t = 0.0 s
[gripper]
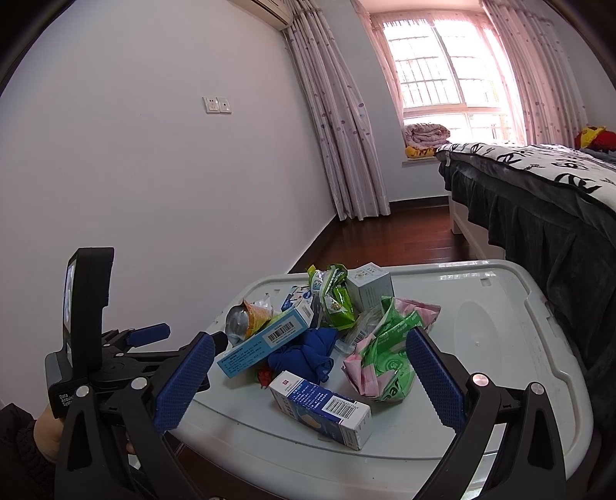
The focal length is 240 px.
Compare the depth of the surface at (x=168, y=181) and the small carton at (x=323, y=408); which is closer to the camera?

the small carton at (x=323, y=408)

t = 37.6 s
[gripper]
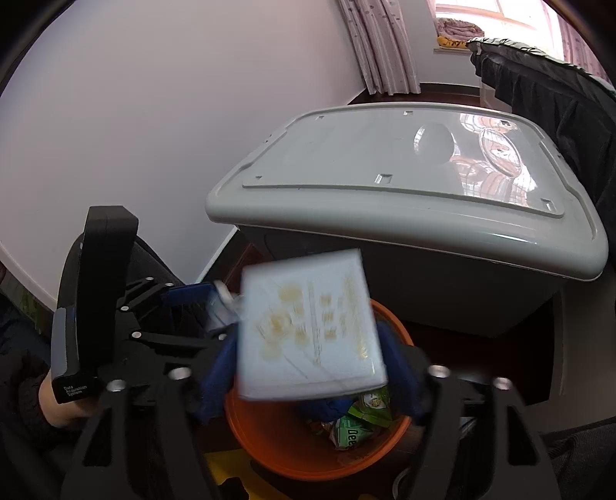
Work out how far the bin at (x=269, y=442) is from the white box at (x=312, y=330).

254 mm

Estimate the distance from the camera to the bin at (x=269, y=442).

247 mm

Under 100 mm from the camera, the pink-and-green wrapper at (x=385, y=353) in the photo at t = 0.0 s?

no

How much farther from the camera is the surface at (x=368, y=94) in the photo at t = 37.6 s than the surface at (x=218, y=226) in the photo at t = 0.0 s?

810 mm

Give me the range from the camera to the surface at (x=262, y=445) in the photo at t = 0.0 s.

214 mm

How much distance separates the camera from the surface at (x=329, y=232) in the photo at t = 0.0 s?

1922 mm

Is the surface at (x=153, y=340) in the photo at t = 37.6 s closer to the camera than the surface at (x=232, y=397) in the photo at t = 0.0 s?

yes

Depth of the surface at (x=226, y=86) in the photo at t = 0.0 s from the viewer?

841 mm

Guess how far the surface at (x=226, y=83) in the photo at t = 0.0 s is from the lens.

839 mm

